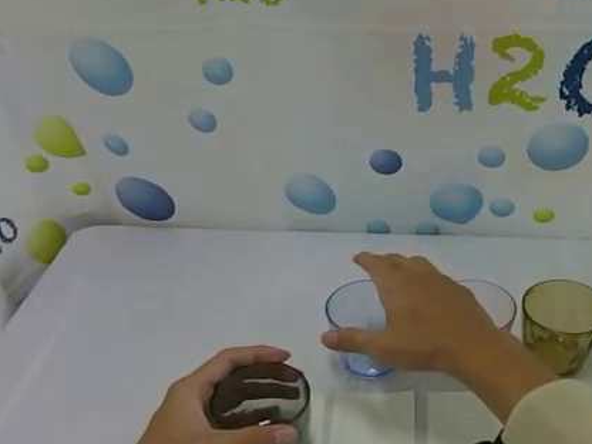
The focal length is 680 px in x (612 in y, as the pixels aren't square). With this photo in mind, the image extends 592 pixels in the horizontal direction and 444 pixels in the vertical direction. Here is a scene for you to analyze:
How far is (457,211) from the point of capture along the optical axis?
2.443 feet

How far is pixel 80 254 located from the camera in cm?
78.2

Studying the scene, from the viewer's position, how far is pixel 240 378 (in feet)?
1.715

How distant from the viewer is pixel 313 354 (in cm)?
63.0

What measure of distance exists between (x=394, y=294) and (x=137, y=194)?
0.401 meters

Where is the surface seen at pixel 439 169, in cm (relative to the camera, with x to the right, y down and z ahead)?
(15.0, -6.1, 70.5)

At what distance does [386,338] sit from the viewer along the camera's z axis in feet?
1.617

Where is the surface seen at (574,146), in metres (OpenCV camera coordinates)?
(0.274, -0.083, 0.653)

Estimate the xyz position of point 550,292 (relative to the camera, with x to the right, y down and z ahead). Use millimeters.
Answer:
(235, 71, 599)

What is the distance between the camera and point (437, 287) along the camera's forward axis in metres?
0.505

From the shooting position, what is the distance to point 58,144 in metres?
0.796

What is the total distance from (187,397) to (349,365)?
0.175 m

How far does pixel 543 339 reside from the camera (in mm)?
542

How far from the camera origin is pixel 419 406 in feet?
1.845
